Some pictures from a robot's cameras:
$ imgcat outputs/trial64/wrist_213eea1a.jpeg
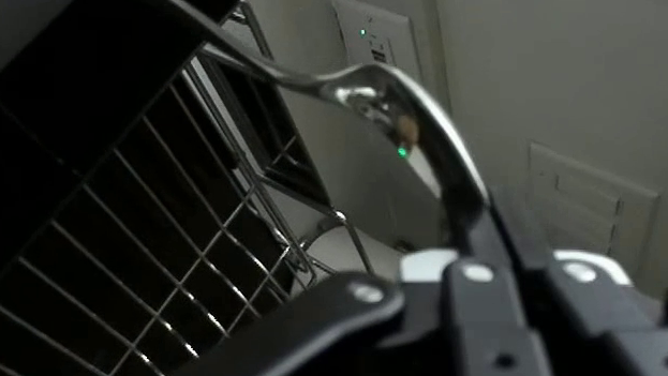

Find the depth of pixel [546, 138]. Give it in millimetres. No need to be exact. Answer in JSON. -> {"estimate_mm": 708}
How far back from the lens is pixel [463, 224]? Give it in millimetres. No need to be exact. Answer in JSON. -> {"estimate_mm": 147}
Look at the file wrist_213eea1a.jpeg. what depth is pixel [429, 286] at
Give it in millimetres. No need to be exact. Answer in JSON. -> {"estimate_mm": 131}
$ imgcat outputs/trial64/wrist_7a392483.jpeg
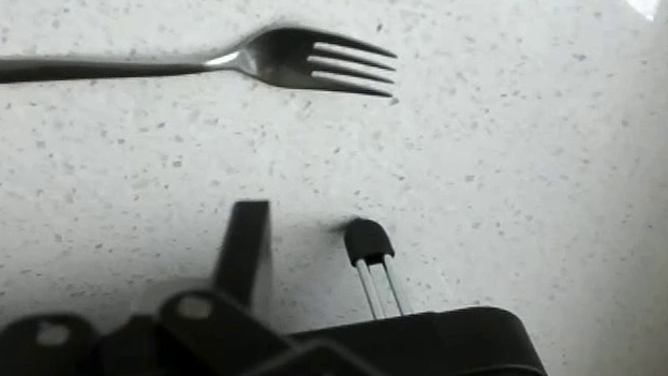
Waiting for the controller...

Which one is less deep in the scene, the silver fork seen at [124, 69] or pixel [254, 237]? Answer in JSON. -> {"estimate": "pixel [254, 237]"}
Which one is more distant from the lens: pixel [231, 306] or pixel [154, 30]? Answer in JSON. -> {"estimate": "pixel [154, 30]"}
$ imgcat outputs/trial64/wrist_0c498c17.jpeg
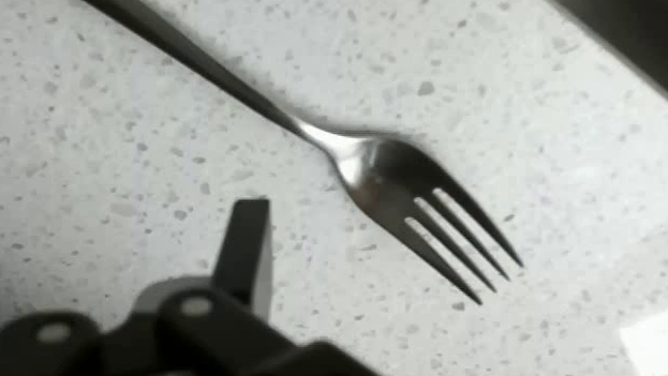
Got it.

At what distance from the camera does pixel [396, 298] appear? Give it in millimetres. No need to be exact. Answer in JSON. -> {"estimate_mm": 245}
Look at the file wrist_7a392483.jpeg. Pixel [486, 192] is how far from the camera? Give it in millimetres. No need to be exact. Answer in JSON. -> {"estimate_mm": 363}
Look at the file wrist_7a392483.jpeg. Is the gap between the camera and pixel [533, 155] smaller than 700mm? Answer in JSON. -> {"estimate": true}
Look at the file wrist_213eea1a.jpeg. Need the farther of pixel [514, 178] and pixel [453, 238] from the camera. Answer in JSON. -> {"estimate": "pixel [514, 178]"}
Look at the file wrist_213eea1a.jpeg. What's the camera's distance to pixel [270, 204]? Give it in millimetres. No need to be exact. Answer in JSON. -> {"estimate_mm": 582}
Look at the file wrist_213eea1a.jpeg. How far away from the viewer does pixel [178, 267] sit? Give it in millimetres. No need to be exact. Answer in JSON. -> {"estimate_mm": 532}
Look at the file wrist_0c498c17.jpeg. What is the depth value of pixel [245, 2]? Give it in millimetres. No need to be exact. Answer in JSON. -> {"estimate_mm": 195}
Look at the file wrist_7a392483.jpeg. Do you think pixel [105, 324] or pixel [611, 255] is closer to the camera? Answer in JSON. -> {"estimate": "pixel [105, 324]"}
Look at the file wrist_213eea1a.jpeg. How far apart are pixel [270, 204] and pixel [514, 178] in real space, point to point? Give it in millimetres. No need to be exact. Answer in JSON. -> {"estimate_mm": 311}
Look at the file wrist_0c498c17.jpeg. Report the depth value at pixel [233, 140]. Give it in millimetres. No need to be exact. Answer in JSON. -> {"estimate_mm": 216}
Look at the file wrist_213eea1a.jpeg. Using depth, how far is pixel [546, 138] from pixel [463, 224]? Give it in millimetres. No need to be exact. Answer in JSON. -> {"estimate_mm": 588}
